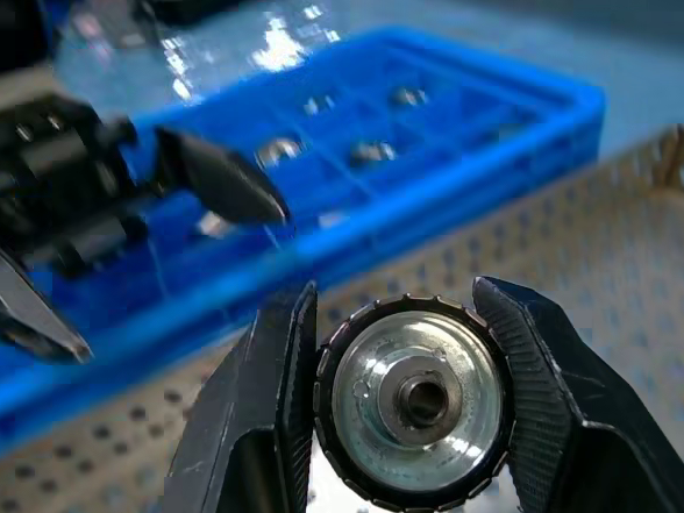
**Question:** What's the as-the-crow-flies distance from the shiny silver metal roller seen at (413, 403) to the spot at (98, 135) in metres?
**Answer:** about 0.142 meters

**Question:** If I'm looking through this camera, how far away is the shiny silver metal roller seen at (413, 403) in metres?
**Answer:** about 0.073 meters

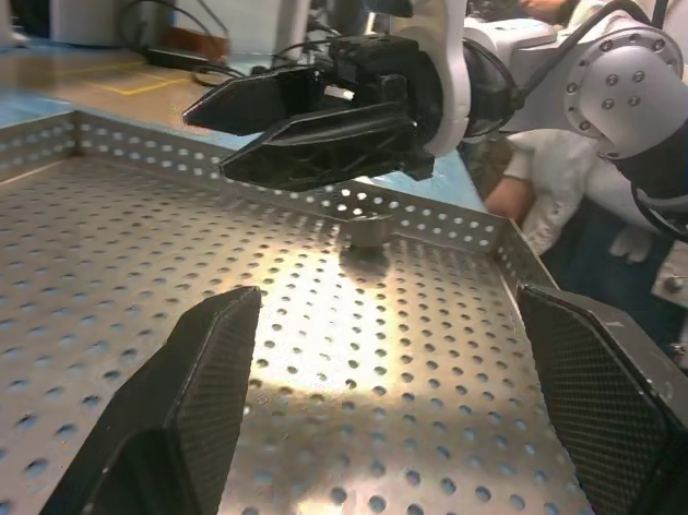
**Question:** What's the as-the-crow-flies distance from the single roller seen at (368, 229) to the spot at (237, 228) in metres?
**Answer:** about 0.101 meters

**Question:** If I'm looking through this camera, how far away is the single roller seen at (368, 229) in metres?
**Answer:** about 0.339 meters

